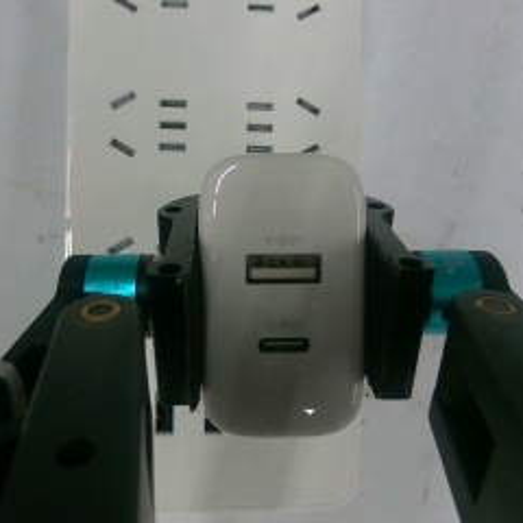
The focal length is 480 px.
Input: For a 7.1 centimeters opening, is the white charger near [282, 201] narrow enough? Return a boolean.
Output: true
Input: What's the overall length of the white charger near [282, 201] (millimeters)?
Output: 57 millimeters
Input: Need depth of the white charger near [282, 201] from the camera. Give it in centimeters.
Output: 9.4 centimeters
